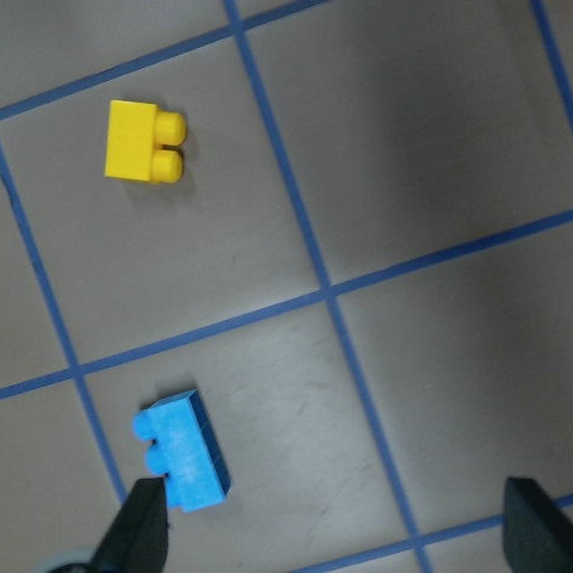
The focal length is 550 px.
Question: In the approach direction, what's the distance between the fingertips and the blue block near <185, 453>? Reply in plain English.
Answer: Roughly 12 in ahead of the tips.

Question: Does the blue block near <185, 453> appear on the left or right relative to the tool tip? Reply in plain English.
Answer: Left, as far as I can tell.

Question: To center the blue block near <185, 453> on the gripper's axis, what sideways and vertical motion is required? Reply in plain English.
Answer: The gripper should go 4 in left and 5 in down.

